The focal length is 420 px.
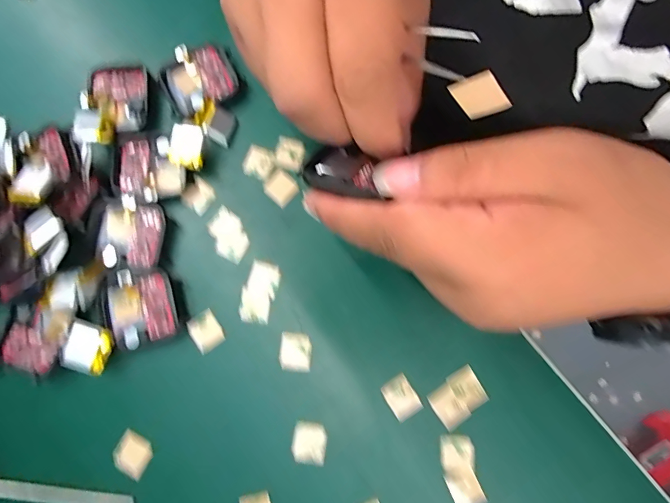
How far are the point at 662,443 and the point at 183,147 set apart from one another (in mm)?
966

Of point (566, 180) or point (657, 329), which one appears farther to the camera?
point (657, 329)

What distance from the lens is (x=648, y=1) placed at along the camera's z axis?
173 millimetres

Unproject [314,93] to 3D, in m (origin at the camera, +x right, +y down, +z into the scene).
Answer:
(-0.007, -0.057, 0.153)

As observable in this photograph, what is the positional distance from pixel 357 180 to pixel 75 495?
21.5 cm

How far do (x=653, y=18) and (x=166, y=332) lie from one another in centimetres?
26.8

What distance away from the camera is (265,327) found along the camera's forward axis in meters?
0.23

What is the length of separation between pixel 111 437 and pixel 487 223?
0.22m

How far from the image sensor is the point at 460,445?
0.721ft

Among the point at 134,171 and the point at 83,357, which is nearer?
the point at 83,357

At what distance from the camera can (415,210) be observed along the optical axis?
155 mm

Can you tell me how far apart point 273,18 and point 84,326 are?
0.588 ft

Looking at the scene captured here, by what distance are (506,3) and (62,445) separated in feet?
1.11

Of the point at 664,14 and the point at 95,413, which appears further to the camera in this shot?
the point at 95,413

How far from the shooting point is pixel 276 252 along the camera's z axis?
9.55 inches

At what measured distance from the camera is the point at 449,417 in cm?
22.3

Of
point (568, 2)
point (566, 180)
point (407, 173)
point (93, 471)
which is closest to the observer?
point (566, 180)

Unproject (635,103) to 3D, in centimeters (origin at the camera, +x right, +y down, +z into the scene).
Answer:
(13.9, -6.9, 19.6)

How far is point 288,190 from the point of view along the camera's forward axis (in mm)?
249

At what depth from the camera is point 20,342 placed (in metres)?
0.23

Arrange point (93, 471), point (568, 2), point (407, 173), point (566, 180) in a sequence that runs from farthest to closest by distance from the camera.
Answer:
1. point (93, 471)
2. point (568, 2)
3. point (407, 173)
4. point (566, 180)

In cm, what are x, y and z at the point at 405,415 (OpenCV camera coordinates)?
(3.7, 8.7, 22.4)

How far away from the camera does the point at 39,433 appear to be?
0.756 feet
